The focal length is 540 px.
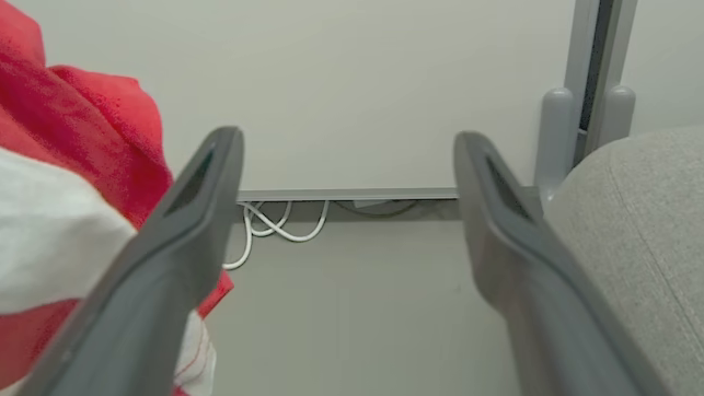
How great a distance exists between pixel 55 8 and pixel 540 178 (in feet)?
2.32

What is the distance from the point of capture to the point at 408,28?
65.8cm

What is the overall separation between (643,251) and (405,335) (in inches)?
16.21

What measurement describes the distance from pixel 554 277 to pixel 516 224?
0.41 inches

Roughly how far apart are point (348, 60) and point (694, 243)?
18.74 inches

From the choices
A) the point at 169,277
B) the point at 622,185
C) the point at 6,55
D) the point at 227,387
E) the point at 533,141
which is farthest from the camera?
the point at 533,141

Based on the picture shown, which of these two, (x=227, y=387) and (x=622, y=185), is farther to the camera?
(x=227, y=387)

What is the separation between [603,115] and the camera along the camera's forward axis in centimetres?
71.0

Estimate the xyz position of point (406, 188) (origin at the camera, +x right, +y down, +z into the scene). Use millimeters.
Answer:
(80, -14, 811)

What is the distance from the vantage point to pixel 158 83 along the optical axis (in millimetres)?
726

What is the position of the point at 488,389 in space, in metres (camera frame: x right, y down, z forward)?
(0.153, 0.215, 0.637)

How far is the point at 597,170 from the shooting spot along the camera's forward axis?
1.368ft

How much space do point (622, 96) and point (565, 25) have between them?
0.13 m

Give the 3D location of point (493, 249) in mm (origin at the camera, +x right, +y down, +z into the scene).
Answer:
(21, 8, 84)

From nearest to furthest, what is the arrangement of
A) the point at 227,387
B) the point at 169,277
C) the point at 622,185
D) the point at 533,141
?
the point at 169,277, the point at 622,185, the point at 227,387, the point at 533,141

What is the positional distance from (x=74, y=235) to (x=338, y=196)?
70.5 cm

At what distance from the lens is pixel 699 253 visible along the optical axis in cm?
30.6

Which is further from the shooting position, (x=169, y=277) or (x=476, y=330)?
(x=476, y=330)

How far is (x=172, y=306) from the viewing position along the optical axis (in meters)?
0.08

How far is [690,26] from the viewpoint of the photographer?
0.63 meters

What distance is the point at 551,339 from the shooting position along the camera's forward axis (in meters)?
0.07

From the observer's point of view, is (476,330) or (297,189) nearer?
(476,330)

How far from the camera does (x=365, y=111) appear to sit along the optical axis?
28.91 inches
